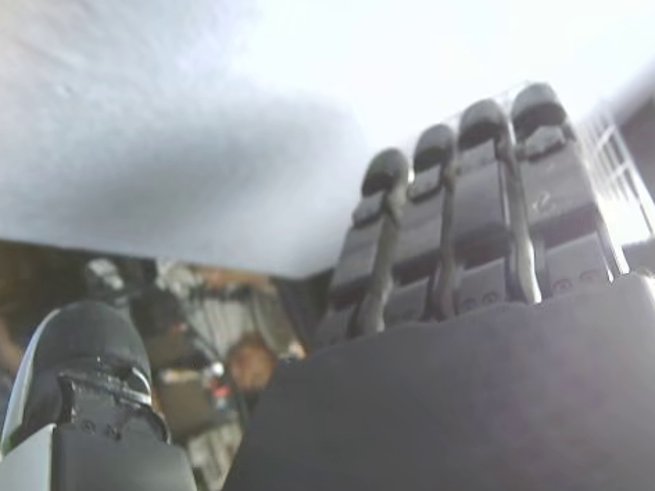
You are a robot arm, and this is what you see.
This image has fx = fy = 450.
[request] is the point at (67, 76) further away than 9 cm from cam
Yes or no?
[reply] yes
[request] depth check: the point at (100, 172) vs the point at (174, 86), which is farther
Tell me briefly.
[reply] Farther: the point at (100, 172)
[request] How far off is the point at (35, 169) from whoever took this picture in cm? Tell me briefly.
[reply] Roughly 27.9 cm from the viewpoint.
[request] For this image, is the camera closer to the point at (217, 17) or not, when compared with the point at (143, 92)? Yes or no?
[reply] yes
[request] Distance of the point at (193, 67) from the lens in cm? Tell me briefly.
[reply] Maybe 23.7 cm.
